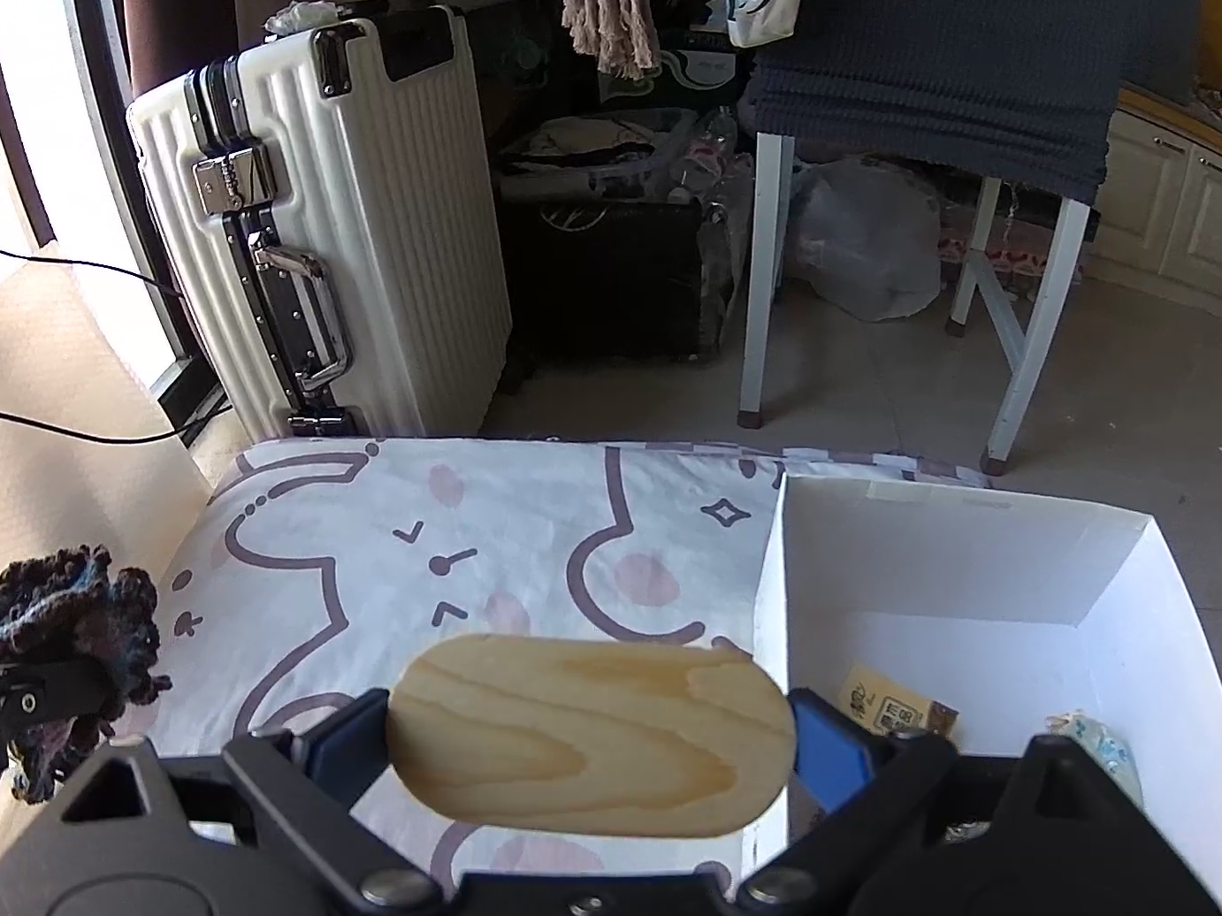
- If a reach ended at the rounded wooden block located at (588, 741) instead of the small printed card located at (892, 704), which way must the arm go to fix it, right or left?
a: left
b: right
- b
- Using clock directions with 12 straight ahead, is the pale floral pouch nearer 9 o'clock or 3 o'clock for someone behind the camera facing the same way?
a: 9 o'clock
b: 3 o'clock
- b
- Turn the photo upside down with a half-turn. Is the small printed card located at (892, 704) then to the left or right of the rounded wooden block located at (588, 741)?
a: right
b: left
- b
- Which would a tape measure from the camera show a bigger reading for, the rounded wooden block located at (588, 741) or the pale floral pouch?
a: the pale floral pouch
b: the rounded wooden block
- a
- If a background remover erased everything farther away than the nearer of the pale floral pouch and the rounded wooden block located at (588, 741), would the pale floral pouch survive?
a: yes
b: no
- b
